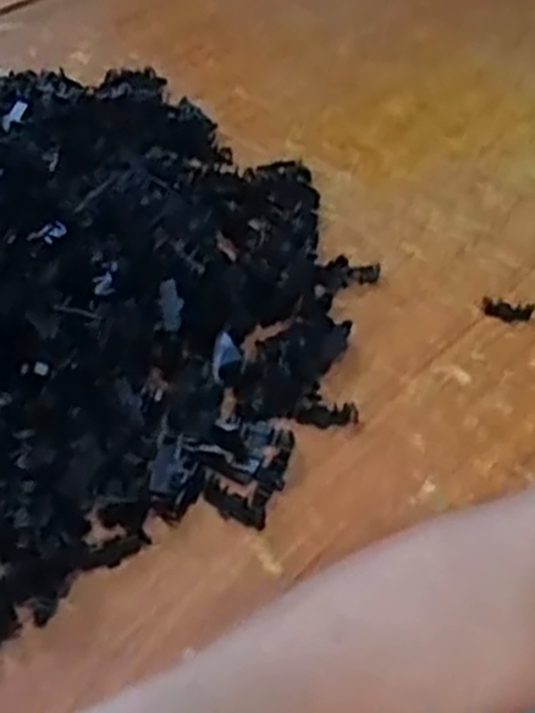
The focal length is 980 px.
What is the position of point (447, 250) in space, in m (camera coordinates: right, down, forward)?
(0.110, -0.066, 0.602)

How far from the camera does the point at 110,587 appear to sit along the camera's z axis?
16.91 inches

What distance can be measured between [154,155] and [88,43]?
0.156 meters

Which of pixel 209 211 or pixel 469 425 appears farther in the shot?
pixel 209 211

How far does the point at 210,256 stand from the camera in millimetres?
551

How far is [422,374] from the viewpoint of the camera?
53.0 cm

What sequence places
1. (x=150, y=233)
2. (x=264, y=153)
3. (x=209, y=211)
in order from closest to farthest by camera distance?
1. (x=150, y=233)
2. (x=209, y=211)
3. (x=264, y=153)

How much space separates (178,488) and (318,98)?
0.332 metres

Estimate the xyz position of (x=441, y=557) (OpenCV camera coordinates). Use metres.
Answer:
(0.058, 0.067, 0.336)

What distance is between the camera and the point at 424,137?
67.0cm

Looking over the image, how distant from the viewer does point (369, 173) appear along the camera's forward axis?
25.04 inches

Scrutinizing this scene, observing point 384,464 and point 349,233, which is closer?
point 384,464

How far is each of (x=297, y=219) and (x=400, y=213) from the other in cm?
7.0

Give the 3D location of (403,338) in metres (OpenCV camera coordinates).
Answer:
(0.076, -0.011, 0.553)

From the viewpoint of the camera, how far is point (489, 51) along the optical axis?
742 millimetres

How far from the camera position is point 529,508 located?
34.9 cm

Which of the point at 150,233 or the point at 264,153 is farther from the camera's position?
the point at 264,153

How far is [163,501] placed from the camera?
452 millimetres

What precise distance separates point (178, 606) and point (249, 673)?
0.111 meters

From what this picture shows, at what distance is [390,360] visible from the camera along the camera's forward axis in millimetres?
537

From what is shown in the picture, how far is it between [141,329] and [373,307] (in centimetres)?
13.9

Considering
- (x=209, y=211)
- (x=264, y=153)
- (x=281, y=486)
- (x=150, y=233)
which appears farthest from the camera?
(x=264, y=153)

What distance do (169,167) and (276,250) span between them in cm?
8.5
